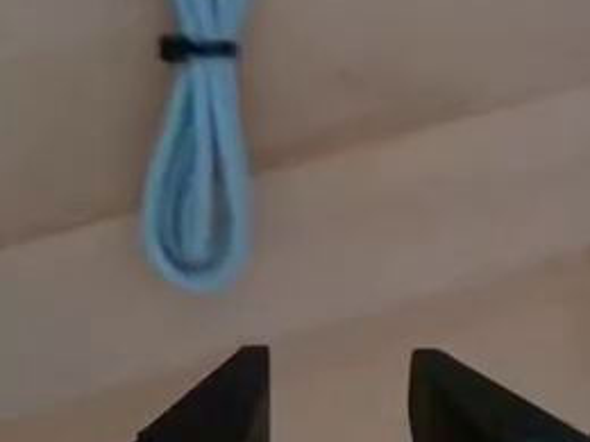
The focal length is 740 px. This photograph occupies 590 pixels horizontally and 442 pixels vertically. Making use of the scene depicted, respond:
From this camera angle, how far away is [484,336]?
0.722ft

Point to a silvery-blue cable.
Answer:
[194, 98]

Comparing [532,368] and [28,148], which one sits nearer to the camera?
[28,148]

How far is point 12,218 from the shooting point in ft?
0.62

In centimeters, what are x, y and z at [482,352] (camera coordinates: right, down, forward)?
(5.6, 4.0, 22.1)

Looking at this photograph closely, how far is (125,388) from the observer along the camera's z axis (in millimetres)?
206

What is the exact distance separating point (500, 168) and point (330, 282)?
0.187 feet

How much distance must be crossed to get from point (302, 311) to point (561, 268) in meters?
0.08

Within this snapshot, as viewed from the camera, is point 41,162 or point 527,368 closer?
point 41,162

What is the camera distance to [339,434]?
221 millimetres

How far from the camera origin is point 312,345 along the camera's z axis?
0.696 ft

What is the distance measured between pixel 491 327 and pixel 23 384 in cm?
13.6

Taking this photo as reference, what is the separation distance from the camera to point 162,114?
0.19 meters

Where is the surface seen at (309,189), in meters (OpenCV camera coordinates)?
(0.004, -0.008, 0.200)

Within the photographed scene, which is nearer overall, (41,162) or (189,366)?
(41,162)

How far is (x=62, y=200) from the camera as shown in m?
0.19

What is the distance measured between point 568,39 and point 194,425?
16.6 centimetres

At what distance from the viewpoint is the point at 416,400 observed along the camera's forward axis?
0.332 ft
